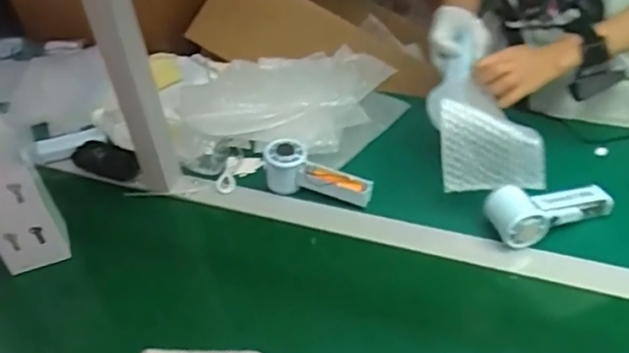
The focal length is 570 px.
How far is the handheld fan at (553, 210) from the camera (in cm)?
71.8
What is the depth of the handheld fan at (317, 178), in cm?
78.2
